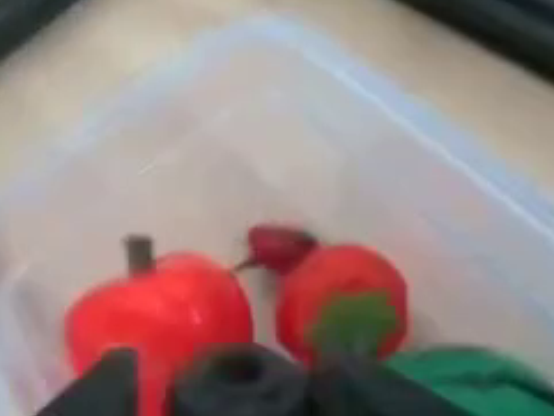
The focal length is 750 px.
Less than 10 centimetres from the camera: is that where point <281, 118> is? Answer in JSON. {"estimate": false}
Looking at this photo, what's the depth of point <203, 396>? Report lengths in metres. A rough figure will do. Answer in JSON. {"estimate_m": 0.11}
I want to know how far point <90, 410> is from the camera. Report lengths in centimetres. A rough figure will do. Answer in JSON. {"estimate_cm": 8}
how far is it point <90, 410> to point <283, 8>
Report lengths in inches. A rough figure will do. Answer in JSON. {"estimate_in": 11}
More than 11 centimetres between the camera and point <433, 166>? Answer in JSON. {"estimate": true}
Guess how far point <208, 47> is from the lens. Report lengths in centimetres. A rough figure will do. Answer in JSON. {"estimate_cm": 21}
